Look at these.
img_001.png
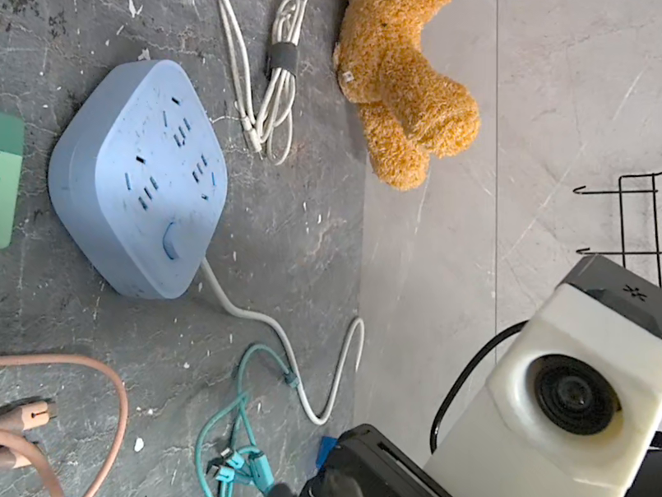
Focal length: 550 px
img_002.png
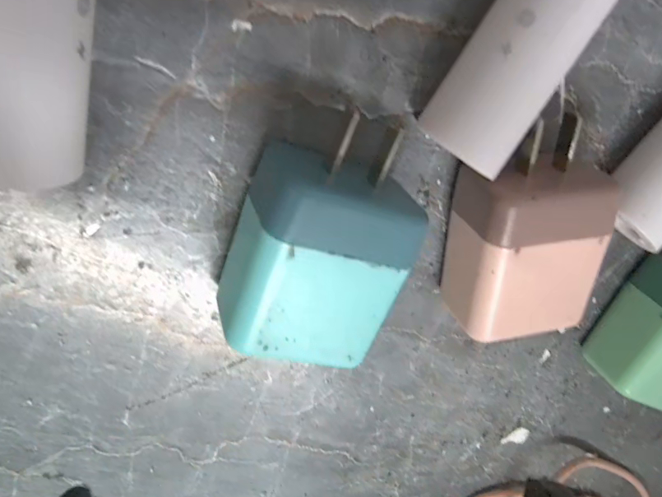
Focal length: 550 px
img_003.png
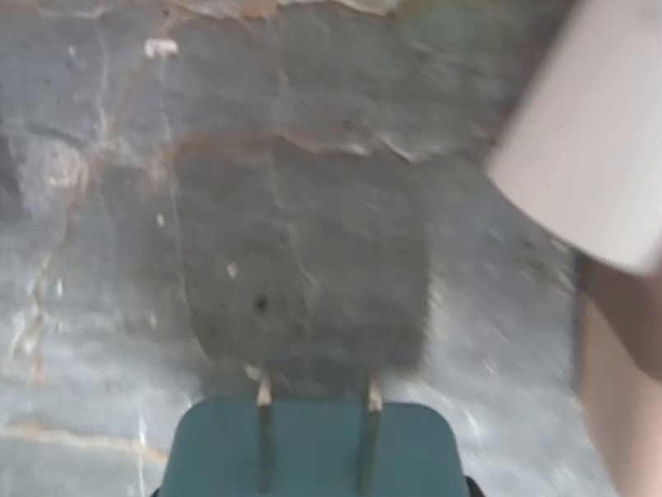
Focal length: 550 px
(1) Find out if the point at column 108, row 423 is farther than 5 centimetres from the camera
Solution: yes
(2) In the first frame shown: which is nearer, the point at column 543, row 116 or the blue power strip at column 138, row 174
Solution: the blue power strip at column 138, row 174
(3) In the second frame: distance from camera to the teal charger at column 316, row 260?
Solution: approx. 12.9 centimetres
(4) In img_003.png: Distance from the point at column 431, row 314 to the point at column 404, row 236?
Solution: approx. 1.7 centimetres
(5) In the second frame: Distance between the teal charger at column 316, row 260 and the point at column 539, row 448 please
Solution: approx. 16.6 centimetres
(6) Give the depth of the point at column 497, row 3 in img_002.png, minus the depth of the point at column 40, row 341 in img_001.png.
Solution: -10.8 centimetres
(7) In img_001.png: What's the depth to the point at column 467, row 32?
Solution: approx. 80.9 centimetres
